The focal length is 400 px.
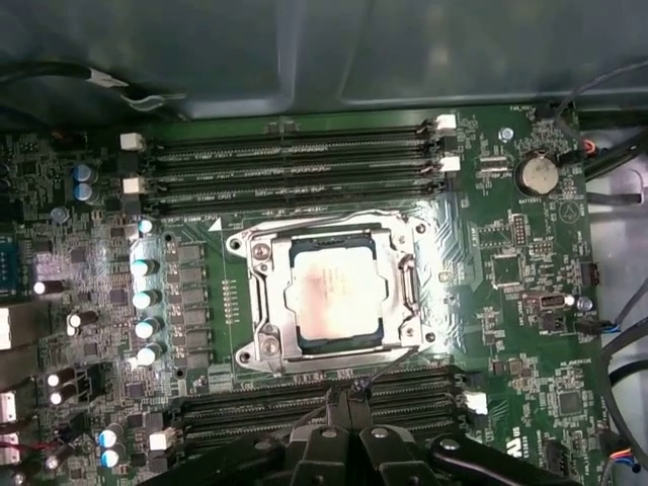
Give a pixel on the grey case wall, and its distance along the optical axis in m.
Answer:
(305,51), 0.149 m

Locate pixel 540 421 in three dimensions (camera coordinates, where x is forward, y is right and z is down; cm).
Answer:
(21.3, 11.7, 9.3)

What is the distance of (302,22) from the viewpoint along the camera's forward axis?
131mm

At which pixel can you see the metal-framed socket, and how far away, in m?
[334,294], 0.196 m

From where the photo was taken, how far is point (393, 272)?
0.20 meters

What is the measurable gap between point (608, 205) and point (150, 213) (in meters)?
0.26

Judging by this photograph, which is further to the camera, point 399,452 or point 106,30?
point 106,30

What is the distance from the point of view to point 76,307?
19.2 cm

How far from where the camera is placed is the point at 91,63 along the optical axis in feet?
0.48

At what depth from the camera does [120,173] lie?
19.5cm

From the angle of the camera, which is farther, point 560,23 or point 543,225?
point 543,225

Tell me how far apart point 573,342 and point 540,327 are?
22mm

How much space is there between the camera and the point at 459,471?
4.02 inches

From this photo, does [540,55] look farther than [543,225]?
No

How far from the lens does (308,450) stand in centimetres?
10.2

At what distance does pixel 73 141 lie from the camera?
0.632 ft

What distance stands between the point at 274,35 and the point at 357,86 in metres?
0.06

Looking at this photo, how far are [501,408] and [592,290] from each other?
0.270 ft

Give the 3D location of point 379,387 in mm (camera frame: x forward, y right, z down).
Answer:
(202, 28, 70)
